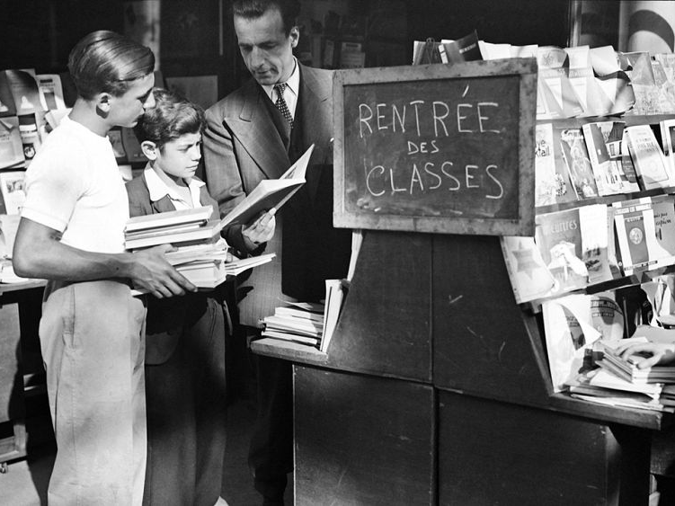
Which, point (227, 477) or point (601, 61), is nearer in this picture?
point (601, 61)

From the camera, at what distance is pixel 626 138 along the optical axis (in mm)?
3215

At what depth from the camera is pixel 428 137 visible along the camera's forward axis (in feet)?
8.53

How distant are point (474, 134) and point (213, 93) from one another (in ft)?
12.3

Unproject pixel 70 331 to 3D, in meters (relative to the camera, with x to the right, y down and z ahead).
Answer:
(-0.84, 0.25, 2.83)

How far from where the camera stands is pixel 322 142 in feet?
11.7

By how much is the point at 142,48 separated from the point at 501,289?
1.40 m

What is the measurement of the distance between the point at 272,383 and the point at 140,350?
59 centimetres

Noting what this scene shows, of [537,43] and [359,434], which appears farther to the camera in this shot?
[537,43]

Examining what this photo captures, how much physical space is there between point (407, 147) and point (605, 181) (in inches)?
33.4

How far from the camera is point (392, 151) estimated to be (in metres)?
2.67

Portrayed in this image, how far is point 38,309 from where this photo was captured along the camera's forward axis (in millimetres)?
5032

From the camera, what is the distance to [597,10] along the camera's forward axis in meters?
4.95

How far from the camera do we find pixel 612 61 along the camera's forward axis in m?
3.15

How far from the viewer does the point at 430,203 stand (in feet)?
8.58

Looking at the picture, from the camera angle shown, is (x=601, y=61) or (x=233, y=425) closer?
(x=601, y=61)

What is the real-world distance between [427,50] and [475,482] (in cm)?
130

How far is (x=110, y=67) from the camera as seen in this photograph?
281cm

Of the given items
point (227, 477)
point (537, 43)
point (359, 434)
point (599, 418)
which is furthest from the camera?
point (537, 43)

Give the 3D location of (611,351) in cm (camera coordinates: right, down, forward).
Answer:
(77, 28, 251)

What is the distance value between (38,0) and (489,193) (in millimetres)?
4226

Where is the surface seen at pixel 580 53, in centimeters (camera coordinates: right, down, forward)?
(81, -67, 299)

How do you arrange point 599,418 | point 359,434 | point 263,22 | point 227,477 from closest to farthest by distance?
point 599,418 → point 359,434 → point 263,22 → point 227,477
